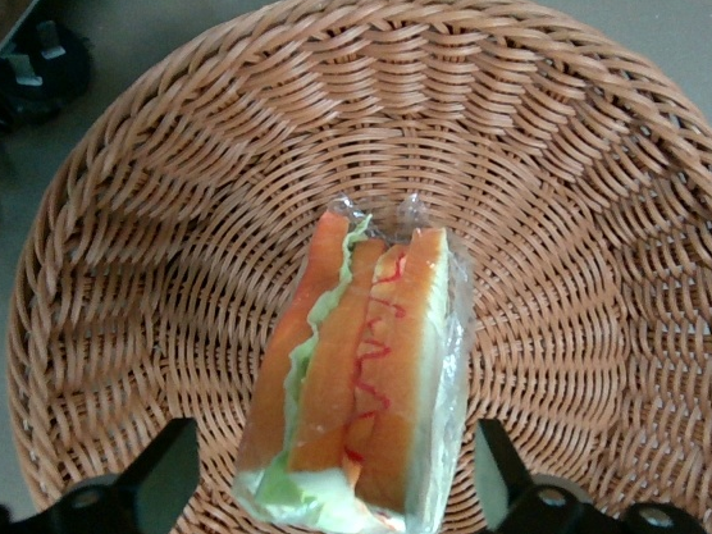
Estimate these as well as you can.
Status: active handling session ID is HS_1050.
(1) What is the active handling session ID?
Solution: The active handling session ID is HS_1050.
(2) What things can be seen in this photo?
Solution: A plastic-wrapped hot dog or sandwich in a woven wicker basket, two dark gripper fingers, and a black object in the top left corner.
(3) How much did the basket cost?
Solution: Can't tell from the photo
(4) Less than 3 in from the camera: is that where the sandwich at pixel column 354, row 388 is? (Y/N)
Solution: N.
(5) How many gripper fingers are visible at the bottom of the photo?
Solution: Two gripper fingers
